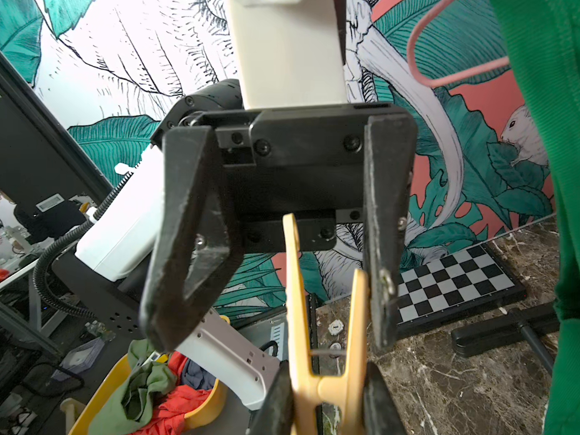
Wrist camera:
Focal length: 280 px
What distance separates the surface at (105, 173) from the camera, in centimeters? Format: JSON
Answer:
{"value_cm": 64.6}
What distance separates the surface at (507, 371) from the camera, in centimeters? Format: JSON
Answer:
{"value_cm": 41.8}
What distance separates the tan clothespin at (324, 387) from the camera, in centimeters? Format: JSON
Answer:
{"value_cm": 7.6}
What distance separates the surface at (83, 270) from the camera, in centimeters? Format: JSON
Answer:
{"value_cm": 31.9}
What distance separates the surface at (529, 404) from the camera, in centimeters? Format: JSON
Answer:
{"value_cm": 37.5}
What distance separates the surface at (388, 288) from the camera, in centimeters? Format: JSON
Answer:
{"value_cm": 7.6}
